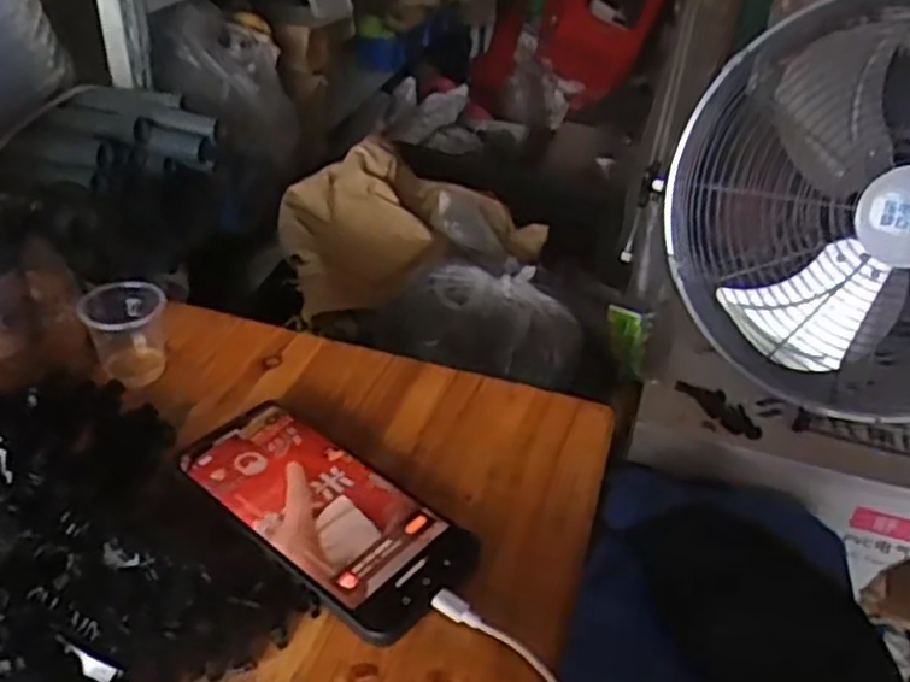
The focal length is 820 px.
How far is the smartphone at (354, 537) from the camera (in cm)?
43.4
